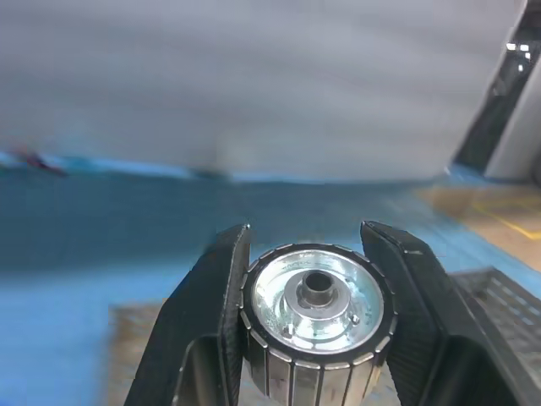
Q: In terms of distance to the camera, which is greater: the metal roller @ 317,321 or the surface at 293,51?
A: the surface at 293,51
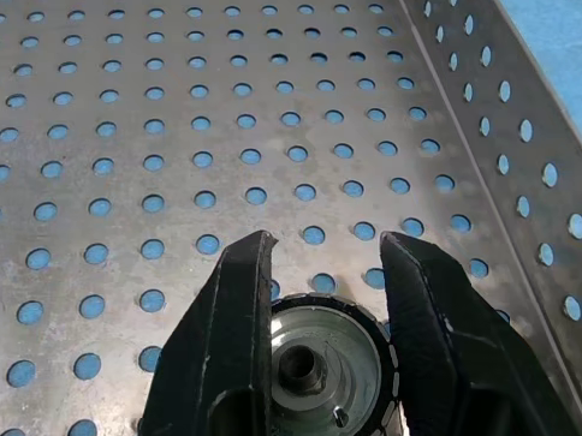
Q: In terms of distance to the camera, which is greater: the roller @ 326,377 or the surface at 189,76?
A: the surface at 189,76
